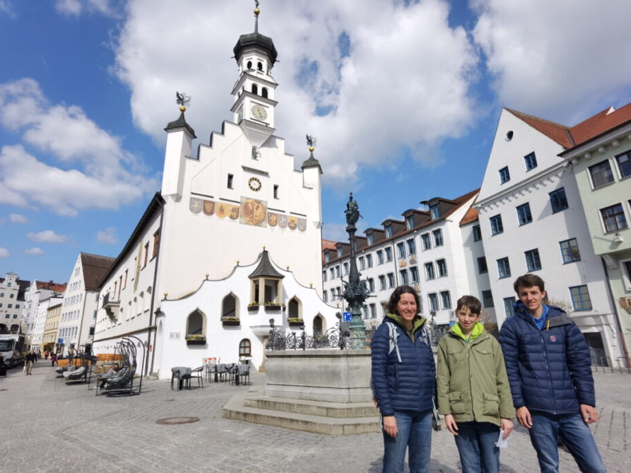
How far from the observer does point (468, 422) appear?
3428 mm

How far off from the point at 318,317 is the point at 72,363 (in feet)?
68.6

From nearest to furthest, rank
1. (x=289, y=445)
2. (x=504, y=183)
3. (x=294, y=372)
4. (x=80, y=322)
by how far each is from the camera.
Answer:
(x=289, y=445)
(x=294, y=372)
(x=504, y=183)
(x=80, y=322)

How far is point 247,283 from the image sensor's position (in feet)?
85.8

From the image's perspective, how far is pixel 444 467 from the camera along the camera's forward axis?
5.18 meters

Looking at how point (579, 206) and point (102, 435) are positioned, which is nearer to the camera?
point (102, 435)

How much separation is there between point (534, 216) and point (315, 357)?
74.4 ft

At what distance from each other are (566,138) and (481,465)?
29179 millimetres

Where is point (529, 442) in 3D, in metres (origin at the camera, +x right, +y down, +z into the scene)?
(3.73, 3.60, 6.47)

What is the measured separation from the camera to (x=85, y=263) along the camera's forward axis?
67420 mm

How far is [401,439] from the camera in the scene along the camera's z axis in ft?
11.3

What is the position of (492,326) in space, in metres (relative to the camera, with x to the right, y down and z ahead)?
(13.34, 6.84, 27.99)

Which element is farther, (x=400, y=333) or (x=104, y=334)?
(x=104, y=334)

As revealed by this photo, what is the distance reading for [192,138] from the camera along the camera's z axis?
2951cm

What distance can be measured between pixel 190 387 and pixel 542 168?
2544 cm

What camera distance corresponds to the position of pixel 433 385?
3.60 meters

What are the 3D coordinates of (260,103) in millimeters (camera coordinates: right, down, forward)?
(-5131, -12437, 34107)

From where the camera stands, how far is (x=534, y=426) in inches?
137

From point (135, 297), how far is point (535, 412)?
34.1 meters

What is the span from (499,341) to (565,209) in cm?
2438

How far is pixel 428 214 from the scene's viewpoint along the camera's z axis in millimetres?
37195

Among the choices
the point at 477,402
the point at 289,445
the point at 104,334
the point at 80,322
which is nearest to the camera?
the point at 477,402
